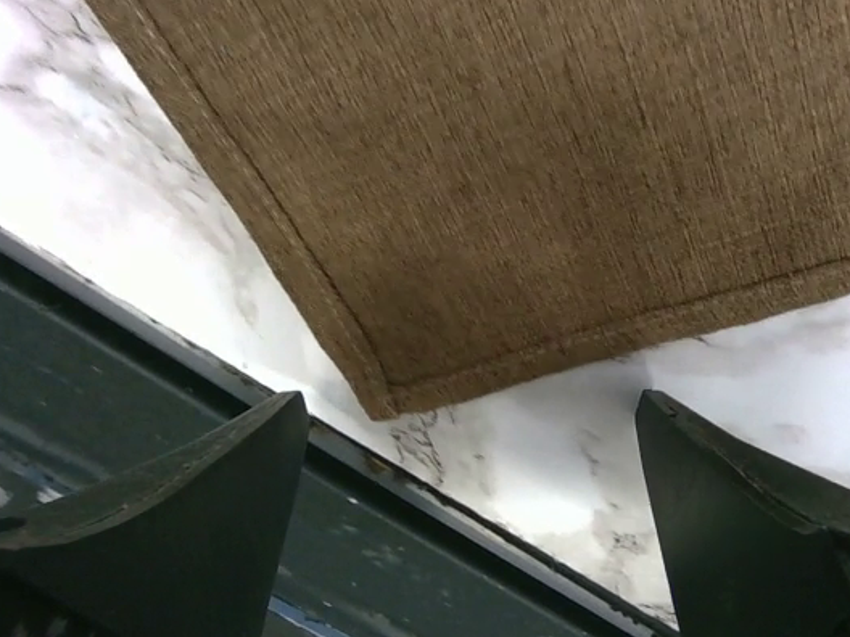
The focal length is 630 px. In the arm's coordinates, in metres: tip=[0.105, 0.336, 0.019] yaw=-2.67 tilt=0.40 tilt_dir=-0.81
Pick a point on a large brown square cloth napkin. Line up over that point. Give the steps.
Large brown square cloth napkin: at (514, 160)
Going straight down, the gripper lands at: (472, 396)
Offset right in the image ≈ 0.009 m
Offset up in the image ≈ 0.058 m
Image right, in the arm's axes = (cos(yaw), sin(yaw)) = (cos(-2.67), sin(-2.67)) = (-0.891, -0.454)
Image up, in the arm's axes = (-sin(yaw), cos(yaw)) = (0.454, -0.891)
Move = offset right × image right + offset up × image up = 0.009 × (-0.891, -0.454) + 0.058 × (0.454, -0.891) = (0.018, -0.056) m
Goal = tip + move = (0.105, 0.336) + (0.018, -0.056) = (0.123, 0.280) m
Distance to move = √(0.018² + (-0.056)²) = 0.059 m
Lined up before moving (within 0.02 m)? 0.059 ≥ 0.02, so no
